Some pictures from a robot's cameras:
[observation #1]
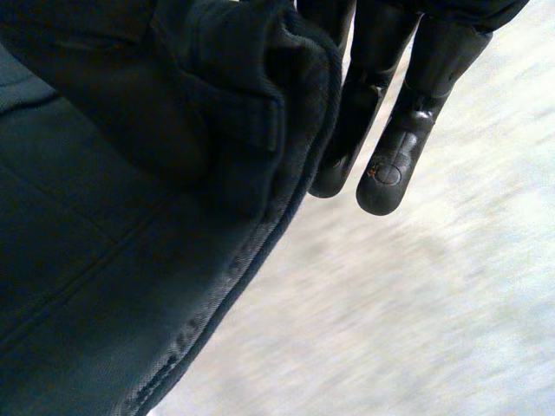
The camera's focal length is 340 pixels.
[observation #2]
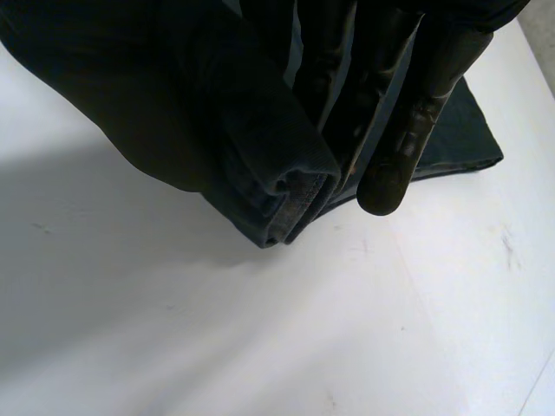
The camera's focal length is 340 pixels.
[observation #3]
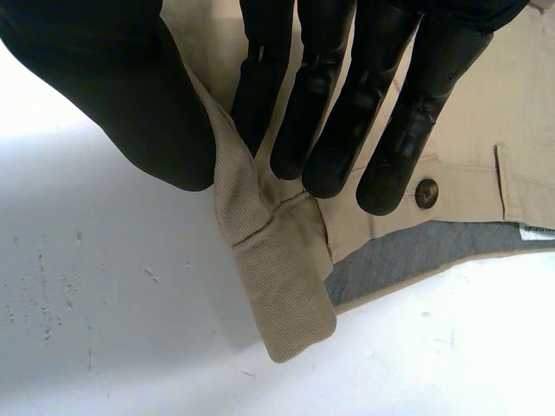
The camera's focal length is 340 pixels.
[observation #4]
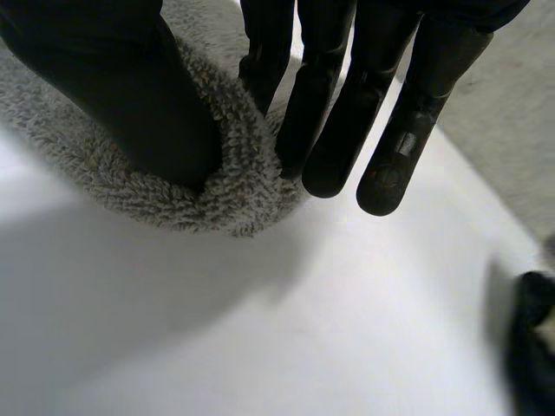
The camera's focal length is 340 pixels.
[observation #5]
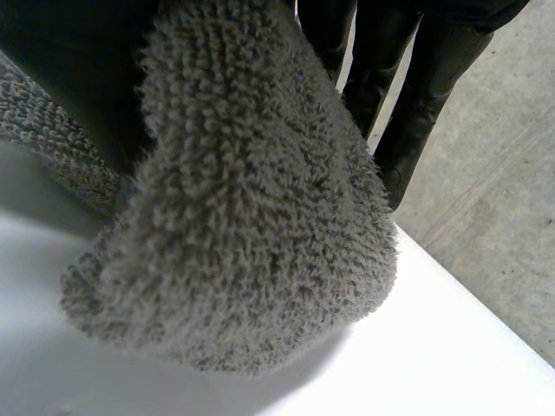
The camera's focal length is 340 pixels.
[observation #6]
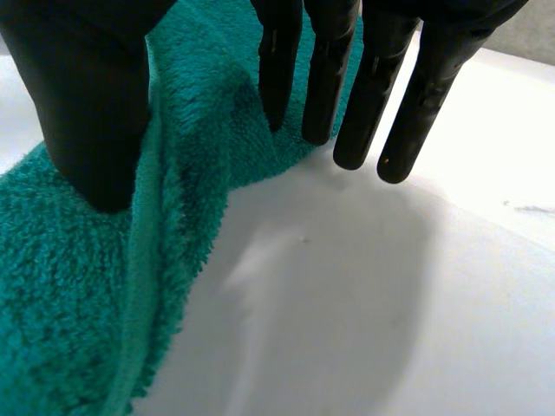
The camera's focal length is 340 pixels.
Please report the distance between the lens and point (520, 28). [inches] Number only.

21.1

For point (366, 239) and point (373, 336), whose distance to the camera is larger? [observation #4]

point (366, 239)

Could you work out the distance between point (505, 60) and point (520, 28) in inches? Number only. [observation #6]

3.2

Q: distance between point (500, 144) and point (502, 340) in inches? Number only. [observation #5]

12.1

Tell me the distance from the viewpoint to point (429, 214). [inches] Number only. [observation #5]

23.2

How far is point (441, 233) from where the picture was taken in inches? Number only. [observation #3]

8.2

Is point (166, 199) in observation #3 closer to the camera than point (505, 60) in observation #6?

yes

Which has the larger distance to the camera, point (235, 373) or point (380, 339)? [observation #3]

point (380, 339)

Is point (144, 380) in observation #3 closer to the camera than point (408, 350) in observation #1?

yes

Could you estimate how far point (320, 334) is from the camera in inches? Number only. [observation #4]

6.2

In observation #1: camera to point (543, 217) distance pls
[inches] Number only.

22.2

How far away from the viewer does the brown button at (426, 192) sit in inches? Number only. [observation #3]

8.2

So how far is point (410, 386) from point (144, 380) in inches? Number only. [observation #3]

5.7

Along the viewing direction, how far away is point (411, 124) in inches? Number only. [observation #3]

4.6

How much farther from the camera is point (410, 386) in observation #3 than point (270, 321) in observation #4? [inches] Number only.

1.8

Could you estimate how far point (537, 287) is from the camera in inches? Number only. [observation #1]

21.4

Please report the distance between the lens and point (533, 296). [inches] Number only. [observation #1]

21.3

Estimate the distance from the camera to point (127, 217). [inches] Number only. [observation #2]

6.3

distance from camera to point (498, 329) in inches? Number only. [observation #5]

16.9

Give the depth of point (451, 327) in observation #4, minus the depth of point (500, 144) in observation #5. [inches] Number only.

-12.5

